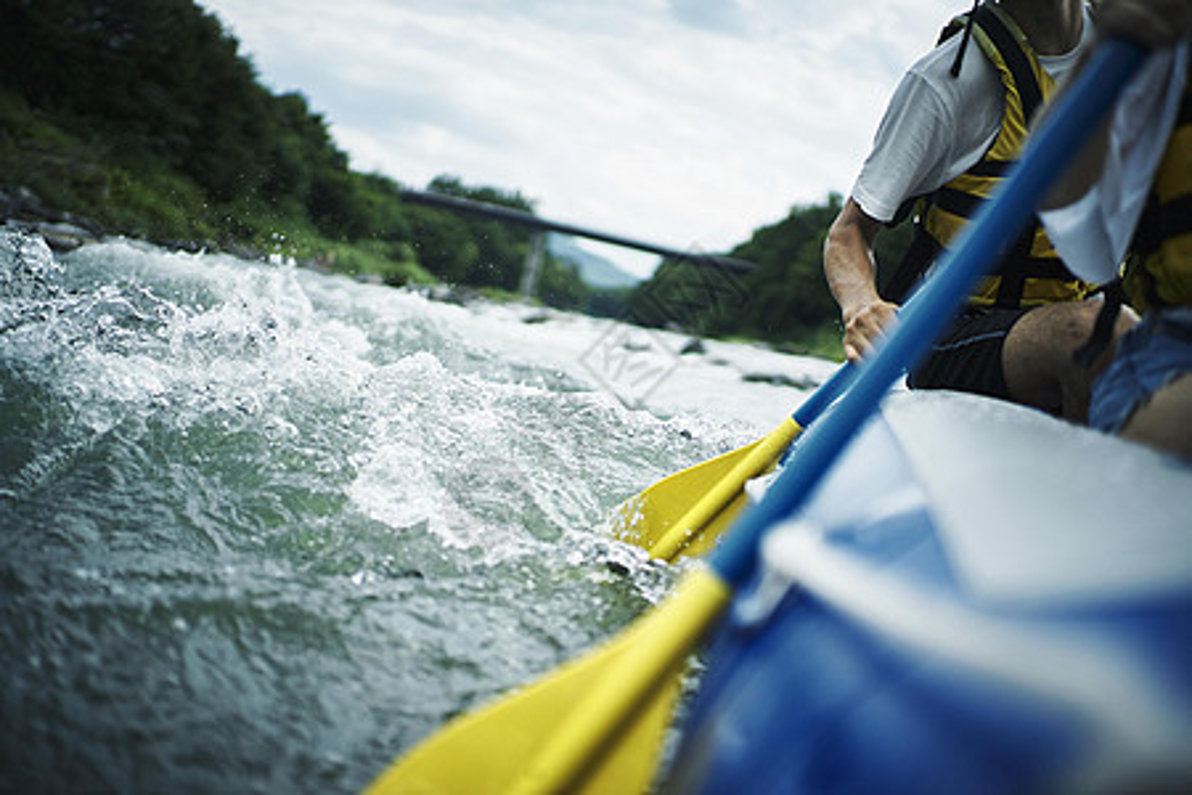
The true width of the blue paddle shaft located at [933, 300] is 0.03 m.
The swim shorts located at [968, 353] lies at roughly 1.53 m from the camera.
